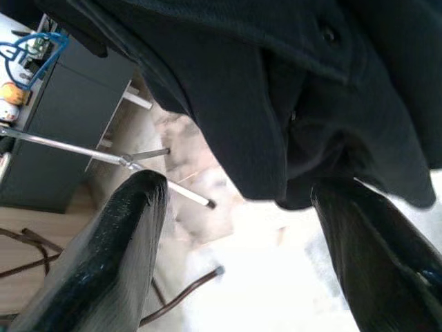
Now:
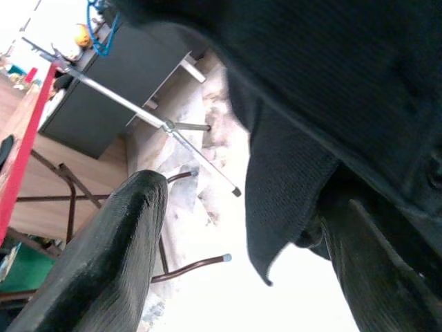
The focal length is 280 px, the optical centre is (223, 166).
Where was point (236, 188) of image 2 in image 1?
[209, 201]
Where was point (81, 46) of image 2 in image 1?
[16, 105]
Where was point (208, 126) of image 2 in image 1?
[167, 149]
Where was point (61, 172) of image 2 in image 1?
[26, 238]
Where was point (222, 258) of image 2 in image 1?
[214, 273]
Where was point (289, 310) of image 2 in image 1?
[291, 301]
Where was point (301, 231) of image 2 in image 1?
moved
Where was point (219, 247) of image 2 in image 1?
[210, 263]
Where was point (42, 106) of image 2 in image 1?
out of view
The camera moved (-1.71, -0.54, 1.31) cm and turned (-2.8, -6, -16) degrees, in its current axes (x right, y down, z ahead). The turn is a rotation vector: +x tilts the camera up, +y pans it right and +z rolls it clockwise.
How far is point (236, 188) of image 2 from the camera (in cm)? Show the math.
Match in image 1: (209, 201)
Lens distortion: small
With the camera's turn undone = (209, 201) rotated by (2.8, 6, 16) degrees = (231, 186)
Disparity in x = 231 − 236 = -5 px, too small to triangulate
Depth by eye ≈ 99.3 cm
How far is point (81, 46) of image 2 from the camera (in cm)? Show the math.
Match in image 1: (16, 105)
Lens distortion: small
With the camera's turn undone = (16, 105) rotated by (2.8, 6, 16) degrees = (80, 47)
Disparity in x = 80 − 81 = -1 px, too small to triangulate
Depth by eye ≈ 134.0 cm
